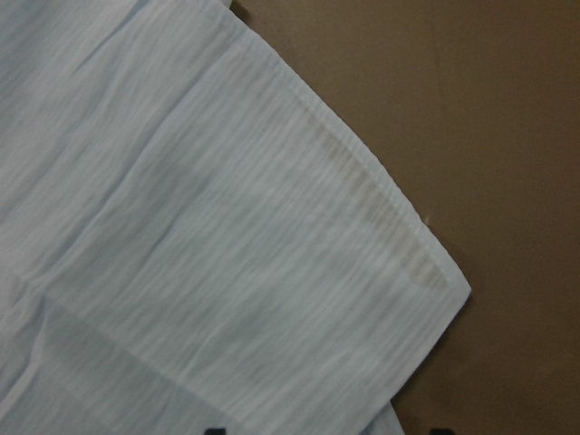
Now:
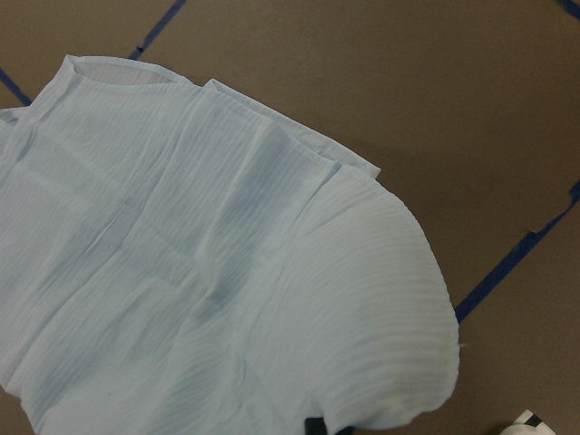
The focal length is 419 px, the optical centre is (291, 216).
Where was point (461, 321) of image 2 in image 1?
out of view
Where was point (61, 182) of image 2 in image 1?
out of view
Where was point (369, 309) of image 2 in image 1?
out of view
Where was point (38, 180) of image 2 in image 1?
out of view
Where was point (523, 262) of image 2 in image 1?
out of view
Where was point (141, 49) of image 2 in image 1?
out of view
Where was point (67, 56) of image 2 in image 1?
out of view
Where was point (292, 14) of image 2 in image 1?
out of view
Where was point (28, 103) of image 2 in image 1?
out of view
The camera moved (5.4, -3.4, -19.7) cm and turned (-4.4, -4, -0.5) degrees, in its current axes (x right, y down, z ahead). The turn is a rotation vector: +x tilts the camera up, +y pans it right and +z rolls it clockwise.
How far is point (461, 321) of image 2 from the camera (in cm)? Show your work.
Match in image 1: out of view, so can't triangulate
Estimated depth ≈ 33.1 cm
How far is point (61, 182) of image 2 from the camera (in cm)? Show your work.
Match in image 1: out of view, so can't triangulate
Estimated depth ≈ 43.1 cm
